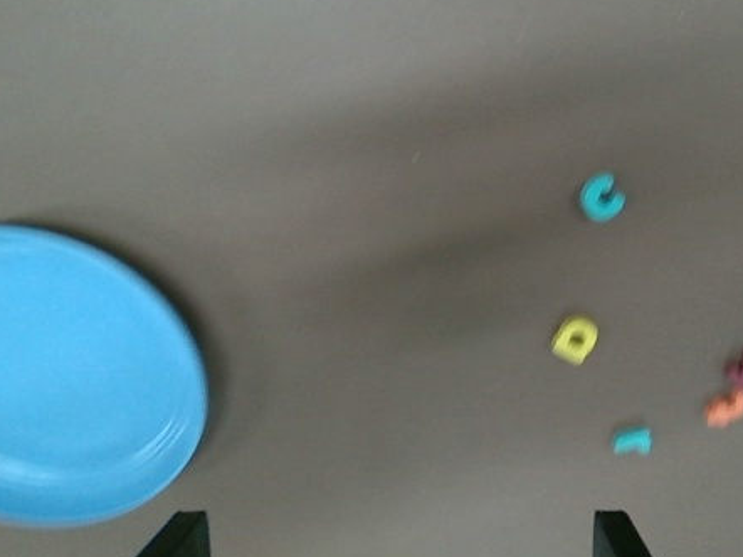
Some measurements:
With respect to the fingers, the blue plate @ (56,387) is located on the left.
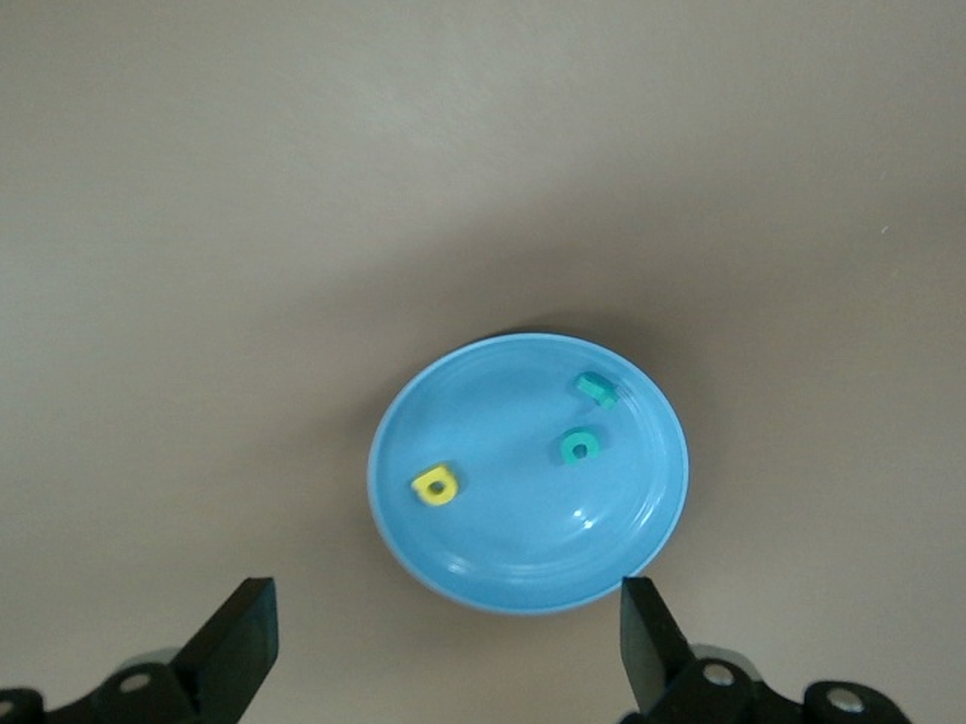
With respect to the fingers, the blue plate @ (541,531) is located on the right.
